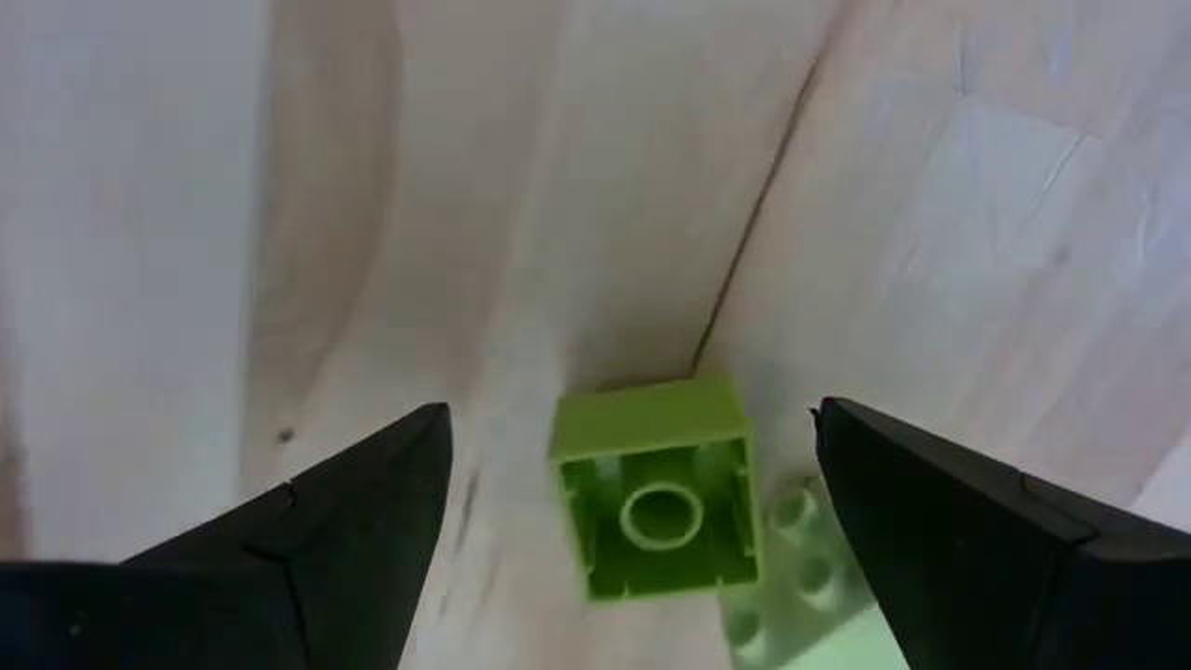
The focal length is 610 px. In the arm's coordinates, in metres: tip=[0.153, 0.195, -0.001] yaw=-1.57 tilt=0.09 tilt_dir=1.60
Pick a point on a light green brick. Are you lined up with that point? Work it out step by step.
Light green brick: pixel (655, 488)
Spot straight below the gripper: (651, 435)
Offset right in the picture ≈ 0.000 m
Offset up in the picture ≈ -0.002 m
Picture right, in the arm's axes = (cos(yaw), sin(yaw)) = (cos(-1.57), sin(-1.57)) = (0.001, -1.000)
Picture up, in the arm's axes = (-sin(yaw), cos(yaw)) = (1.000, 0.001)
Move = offset right · picture right + offset up · picture up = 0.000 · (0.001, -1.000) + (-0.002) · (1.000, 0.001) = (-0.002, 0.000) m
New position = tip + move = (0.153, 0.195) + (-0.002, 0.000) = (0.151, 0.195) m
Length of the move = √((-0.002)² + 0.000²) = 0.002 m
Lined up (within 0.02 m)? 0.002 < 0.02, so yes
